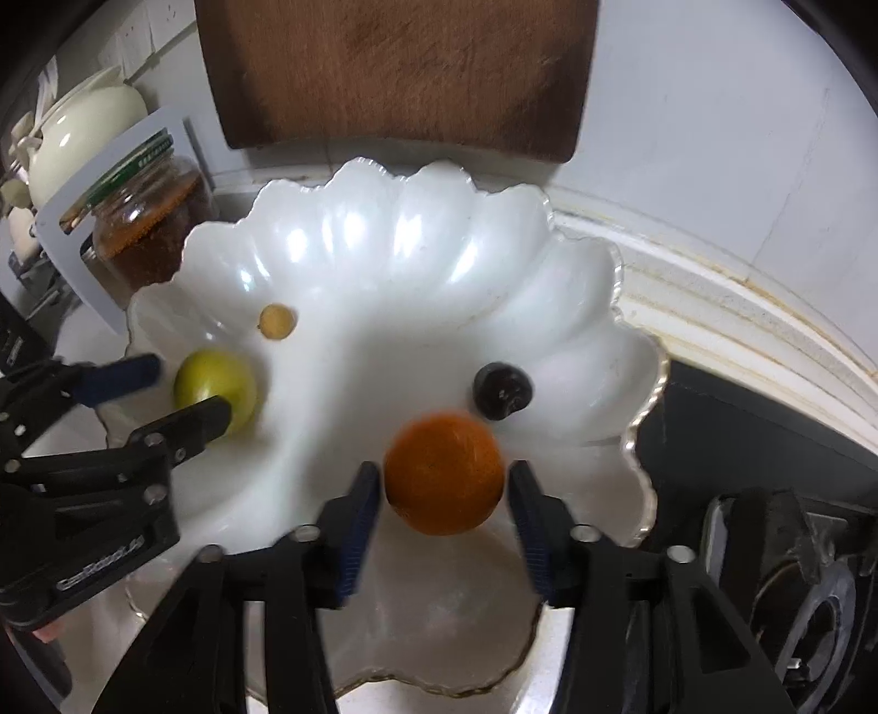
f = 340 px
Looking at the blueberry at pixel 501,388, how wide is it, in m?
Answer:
0.027 m
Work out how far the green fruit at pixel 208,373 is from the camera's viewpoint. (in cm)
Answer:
13.0 cm
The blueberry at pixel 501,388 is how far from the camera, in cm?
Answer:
15.3 cm
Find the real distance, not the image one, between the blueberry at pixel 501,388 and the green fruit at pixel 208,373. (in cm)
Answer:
13.8 cm
